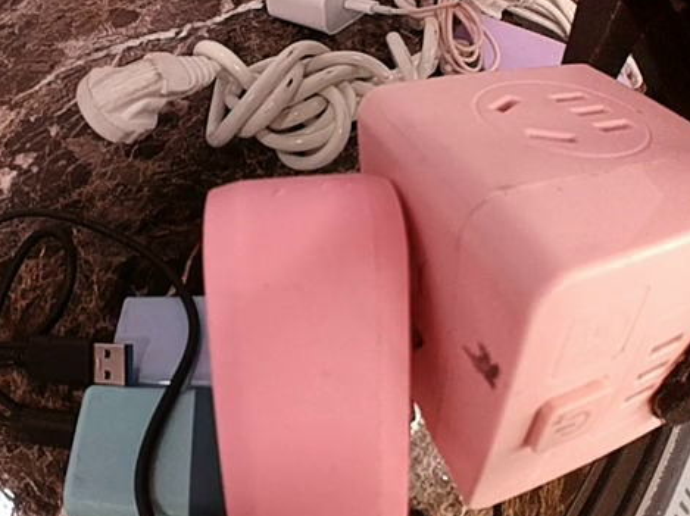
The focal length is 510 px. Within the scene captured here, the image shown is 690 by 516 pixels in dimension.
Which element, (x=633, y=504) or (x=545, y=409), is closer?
(x=545, y=409)

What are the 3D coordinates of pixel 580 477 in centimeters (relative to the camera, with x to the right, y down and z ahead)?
(13.7, 12.5, 25.2)

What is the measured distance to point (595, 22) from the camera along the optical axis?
10.0cm

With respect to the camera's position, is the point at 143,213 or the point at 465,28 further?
the point at 465,28

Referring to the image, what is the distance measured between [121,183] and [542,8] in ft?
0.973

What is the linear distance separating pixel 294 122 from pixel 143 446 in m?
0.150

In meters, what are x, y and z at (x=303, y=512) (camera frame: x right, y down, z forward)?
(-0.006, 0.039, 0.071)

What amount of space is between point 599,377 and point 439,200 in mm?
33

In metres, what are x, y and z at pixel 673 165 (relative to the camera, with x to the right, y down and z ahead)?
(0.049, -0.014, 0.064)

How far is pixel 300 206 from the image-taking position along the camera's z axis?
6.9 centimetres

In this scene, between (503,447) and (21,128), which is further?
(21,128)

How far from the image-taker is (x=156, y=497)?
0.108m

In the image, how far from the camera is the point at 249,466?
7.0 cm

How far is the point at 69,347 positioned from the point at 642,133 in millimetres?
165

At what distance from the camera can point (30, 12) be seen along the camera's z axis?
21.7cm

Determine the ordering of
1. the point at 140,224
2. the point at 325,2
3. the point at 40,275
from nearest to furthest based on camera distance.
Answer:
the point at 40,275, the point at 140,224, the point at 325,2

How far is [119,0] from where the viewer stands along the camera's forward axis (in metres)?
0.237

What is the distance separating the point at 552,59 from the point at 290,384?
0.958 ft

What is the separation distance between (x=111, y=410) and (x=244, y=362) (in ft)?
0.261

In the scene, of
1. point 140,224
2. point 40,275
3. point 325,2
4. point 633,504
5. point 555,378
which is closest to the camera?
point 555,378

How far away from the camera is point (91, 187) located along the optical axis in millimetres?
206

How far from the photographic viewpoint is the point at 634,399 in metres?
0.072

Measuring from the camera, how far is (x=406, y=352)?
71mm
